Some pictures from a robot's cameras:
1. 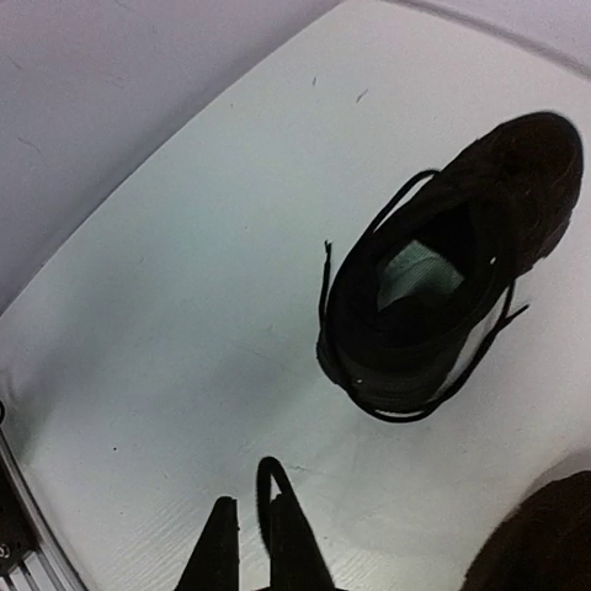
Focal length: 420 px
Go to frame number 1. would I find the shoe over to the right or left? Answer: right
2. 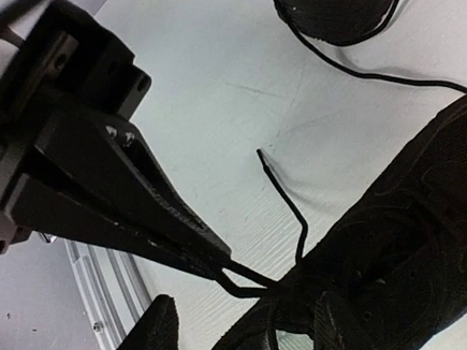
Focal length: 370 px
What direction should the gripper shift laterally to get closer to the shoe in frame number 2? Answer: right
